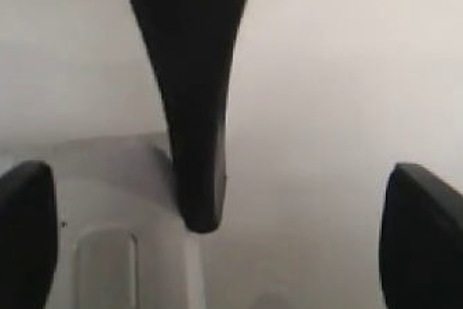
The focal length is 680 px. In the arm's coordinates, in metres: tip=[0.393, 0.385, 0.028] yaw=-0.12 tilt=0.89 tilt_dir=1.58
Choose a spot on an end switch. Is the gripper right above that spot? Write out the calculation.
End switch: at (108, 277)
Going straight down, the gripper lands at: (241, 296)
Error right in the picture ≈ -0.025 m
Error up in the picture ≈ -0.002 m
Picture right, in the arm's axes = (cos(yaw), sin(yaw)) = (cos(-0.12), sin(-0.12)) = (0.993, -0.120)
Picture up, in the arm's axes = (-sin(yaw), cos(yaw)) = (0.120, 0.993)
Move = error right × picture right + error up × picture up = -0.025 × (0.993, -0.120) + (-0.002) × (0.120, 0.993) = (-0.025, 0.001) m
Goal = tip + move = (0.393, 0.385) + (-0.025, 0.001) = (0.368, 0.386) m
Length of the move = √((-0.025)² + 0.001²) = 0.025 m
Lined up (within 0.02 m)? 0.025 ≥ 0.02, so no
